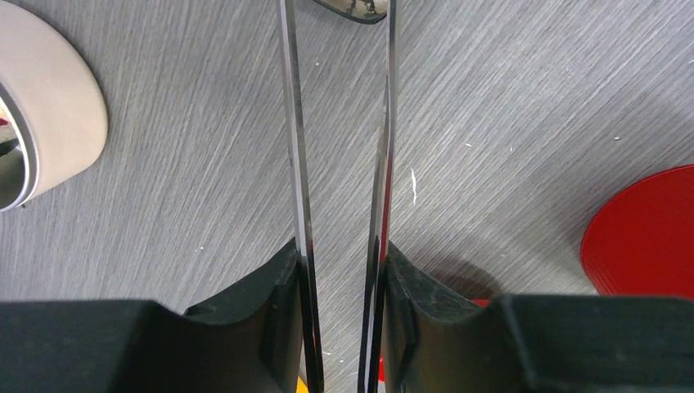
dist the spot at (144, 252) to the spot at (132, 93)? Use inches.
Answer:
5.4
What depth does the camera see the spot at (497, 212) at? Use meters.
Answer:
0.227
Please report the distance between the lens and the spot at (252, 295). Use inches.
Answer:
3.2
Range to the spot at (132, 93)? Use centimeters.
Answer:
22.8
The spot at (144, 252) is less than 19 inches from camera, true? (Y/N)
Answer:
Y
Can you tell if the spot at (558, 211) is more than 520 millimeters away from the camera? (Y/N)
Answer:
N
